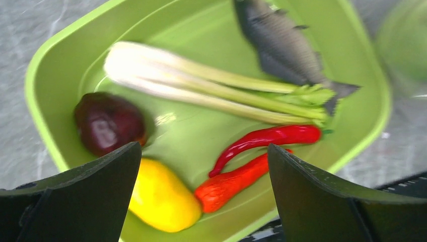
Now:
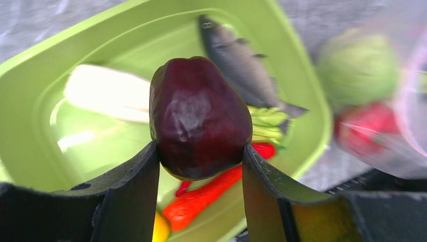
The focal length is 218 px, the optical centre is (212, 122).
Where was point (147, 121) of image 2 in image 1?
[180, 98]
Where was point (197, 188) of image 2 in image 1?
[230, 170]
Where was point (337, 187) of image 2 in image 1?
[399, 183]
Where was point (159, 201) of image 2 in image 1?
[192, 180]
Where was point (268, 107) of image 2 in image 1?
[311, 84]
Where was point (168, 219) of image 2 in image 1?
[200, 199]
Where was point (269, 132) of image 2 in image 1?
[312, 113]
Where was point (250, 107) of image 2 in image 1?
[290, 85]
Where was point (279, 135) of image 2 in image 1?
[324, 116]
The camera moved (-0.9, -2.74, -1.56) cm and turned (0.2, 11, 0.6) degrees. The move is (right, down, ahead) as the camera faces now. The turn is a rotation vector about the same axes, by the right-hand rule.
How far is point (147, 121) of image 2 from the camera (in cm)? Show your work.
Same point in image 1: (180, 98)
Lens distortion: small
Corrected for the turn = (180, 98) rotated by (-0.2, -11, -0.6) degrees = (135, 98)
Disparity in y = 98 - 121 = -23 px
Pixels from centre = 98 - 122 = -24 px
Depth = (focal length * move down - pixels from centre * move ahead) / disparity = (218 * (-2.74) - (-24) * (-1.56)) / (-23) = (-597.32 - 37.44) / (-23) = -634.76 / (-23) = 27.6 cm
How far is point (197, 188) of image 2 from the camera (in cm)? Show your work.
Same point in image 1: (230, 170)
Lens distortion: small
Corrected for the turn = (230, 170) rotated by (-0.2, -11, -0.6) degrees = (189, 171)
Disparity in y = 171 - 188 = -17 px
Pixels from centre = 171 - 122 = 49 px
Depth = (focal length * move down - pixels from centre * move ahead) / disparity = (218 * (-2.74) - 49 * (-1.56)) / (-17) = (-597.32 - (-76.44)) / (-17) = -520.88 / (-17) = 30.6 cm
